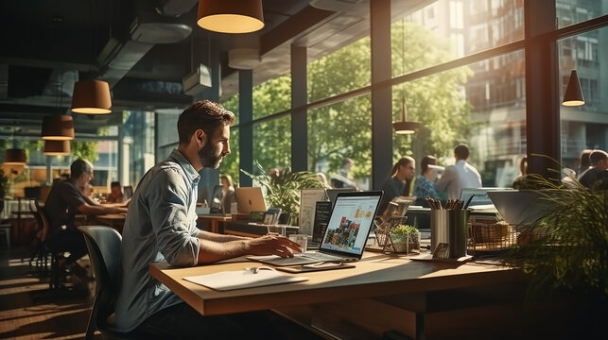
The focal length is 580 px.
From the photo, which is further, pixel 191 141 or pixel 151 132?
pixel 151 132

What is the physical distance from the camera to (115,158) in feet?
58.2

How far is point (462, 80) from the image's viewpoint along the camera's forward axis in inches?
867

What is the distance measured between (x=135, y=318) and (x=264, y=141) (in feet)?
66.4

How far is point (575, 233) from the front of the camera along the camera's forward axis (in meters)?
1.80

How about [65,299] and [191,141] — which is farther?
[65,299]

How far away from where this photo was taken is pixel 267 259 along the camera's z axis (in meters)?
2.33

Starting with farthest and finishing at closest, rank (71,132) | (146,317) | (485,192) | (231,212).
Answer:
(71,132), (231,212), (485,192), (146,317)

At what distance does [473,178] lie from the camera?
7438 millimetres

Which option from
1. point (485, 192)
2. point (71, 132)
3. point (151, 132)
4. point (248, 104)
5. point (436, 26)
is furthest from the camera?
point (436, 26)

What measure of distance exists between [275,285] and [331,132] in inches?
772

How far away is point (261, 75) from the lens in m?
10.9

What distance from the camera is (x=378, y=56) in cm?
677

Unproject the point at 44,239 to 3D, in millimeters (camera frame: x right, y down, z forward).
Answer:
(-3000, 805, 6754)

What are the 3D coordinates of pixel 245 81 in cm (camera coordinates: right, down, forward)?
(-108, -163, 1076)

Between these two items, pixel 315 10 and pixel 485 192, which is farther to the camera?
pixel 315 10

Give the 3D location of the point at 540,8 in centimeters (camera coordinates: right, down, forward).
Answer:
(176, -121, 434)

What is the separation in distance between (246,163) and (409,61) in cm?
1177

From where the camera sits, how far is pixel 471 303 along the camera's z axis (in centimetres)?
206

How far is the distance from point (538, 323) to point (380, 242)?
32.2 inches

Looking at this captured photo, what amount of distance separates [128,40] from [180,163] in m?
5.91

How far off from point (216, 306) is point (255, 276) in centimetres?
33

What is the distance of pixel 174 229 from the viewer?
2098mm
